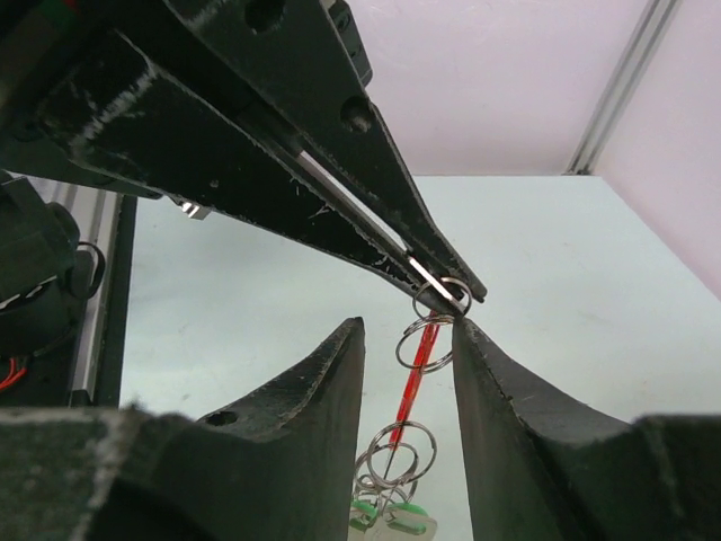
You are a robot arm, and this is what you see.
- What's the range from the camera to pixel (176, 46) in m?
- around 0.089 metres
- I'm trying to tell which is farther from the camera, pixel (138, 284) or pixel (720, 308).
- pixel (720, 308)
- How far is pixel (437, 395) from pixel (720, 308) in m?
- around 0.427 metres
